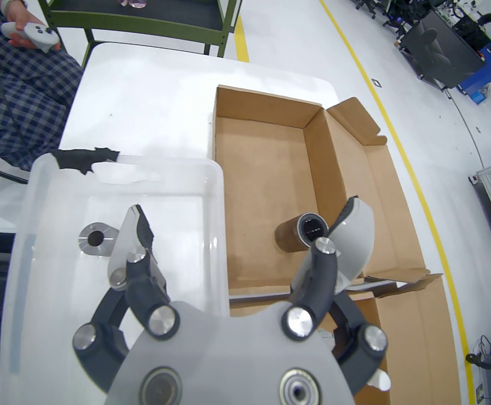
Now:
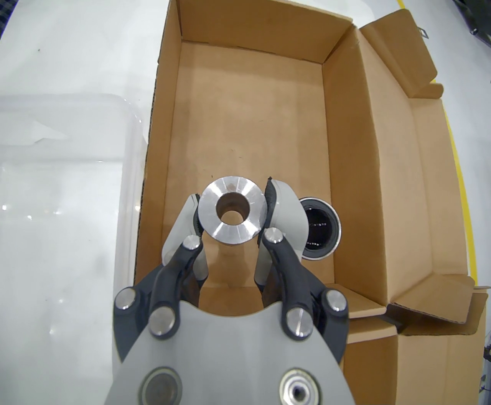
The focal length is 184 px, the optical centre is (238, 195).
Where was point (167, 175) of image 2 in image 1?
hidden
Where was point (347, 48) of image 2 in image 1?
[319, 121]
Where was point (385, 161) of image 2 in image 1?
[349, 189]
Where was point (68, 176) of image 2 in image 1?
[143, 206]
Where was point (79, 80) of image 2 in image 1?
[145, 140]
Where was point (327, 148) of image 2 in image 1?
[312, 183]
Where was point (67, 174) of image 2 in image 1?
[142, 204]
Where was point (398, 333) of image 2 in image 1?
[374, 296]
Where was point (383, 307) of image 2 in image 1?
[362, 279]
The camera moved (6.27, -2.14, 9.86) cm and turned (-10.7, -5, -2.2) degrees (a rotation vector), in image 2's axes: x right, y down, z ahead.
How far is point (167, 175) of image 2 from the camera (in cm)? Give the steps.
Match in image 1: hidden, so can't triangulate
Depth by eye ~ 20.7 cm
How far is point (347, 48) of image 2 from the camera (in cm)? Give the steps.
Match in image 1: (319, 121)
Lens distortion: too large to triangulate
Depth by eye ~ 21.4 cm
